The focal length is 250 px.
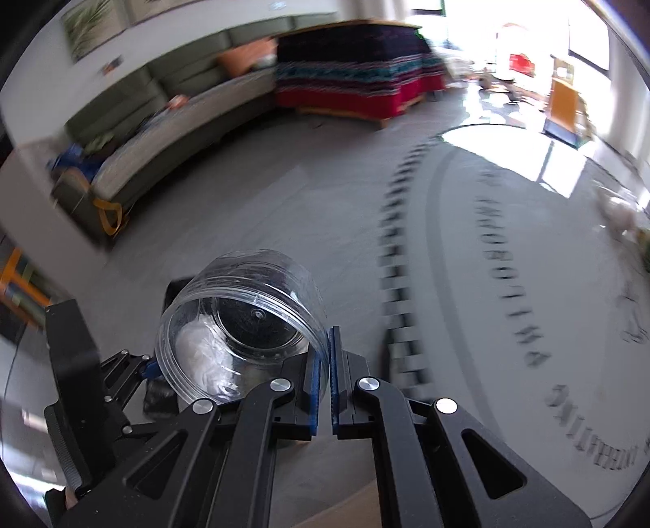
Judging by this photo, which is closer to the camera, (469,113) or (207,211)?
(207,211)

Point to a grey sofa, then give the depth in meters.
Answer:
[163, 122], 0.951 meters

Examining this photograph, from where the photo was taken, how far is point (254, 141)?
1395 mm

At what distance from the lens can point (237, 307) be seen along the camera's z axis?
14.2 cm

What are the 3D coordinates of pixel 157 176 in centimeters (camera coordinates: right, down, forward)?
(-97.7, -56.7, 112.4)

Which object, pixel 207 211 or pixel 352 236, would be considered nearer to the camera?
pixel 352 236

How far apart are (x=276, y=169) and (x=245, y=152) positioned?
0.395m

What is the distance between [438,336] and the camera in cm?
17.4

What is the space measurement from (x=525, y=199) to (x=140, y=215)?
68.46 inches

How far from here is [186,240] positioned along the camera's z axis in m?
0.951

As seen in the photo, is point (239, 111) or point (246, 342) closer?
point (246, 342)

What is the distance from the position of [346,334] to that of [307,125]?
1.356 m

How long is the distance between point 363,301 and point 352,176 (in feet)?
1.928

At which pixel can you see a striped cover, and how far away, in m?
(358, 69), 0.949 m

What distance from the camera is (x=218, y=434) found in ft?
0.201

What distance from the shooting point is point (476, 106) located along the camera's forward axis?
4.741 ft

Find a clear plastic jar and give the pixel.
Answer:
(244,321)

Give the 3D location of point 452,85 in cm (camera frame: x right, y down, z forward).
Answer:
(128.7, -192.1, 174.6)

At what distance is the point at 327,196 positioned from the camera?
0.938m

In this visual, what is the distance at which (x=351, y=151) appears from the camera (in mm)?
1117
